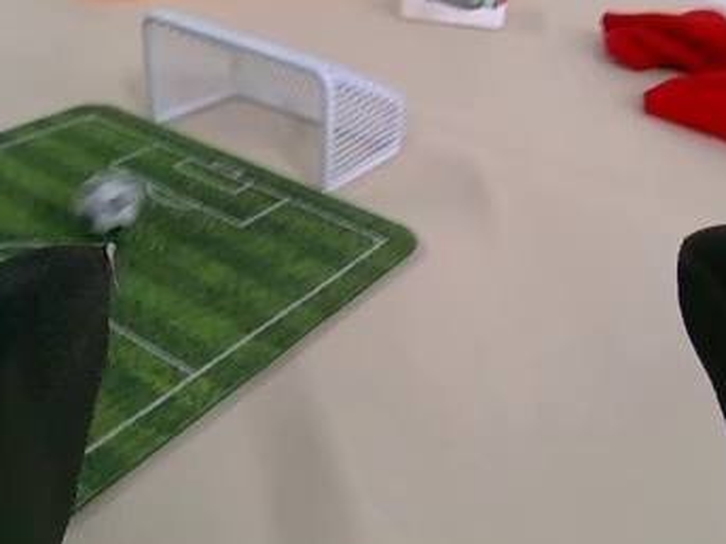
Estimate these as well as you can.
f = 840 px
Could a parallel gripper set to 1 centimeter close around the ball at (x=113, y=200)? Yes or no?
no

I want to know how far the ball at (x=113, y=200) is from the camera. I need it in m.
0.328 meters or so.

